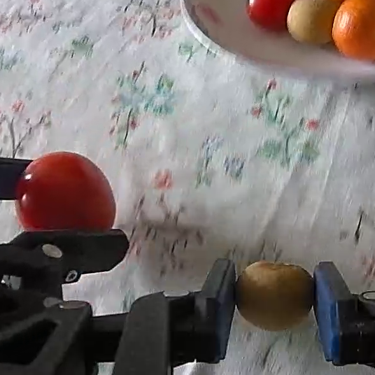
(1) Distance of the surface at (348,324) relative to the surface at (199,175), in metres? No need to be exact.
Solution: About 0.13 metres apart.
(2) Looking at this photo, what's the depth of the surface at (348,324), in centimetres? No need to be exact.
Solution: 9 centimetres, roughly.
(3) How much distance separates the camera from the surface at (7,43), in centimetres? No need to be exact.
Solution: About 32 centimetres from the camera.
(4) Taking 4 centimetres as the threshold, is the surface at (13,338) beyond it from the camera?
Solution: Yep.
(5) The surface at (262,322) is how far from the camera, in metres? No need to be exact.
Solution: Around 0.13 metres.
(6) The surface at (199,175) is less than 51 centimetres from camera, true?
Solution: Yep.
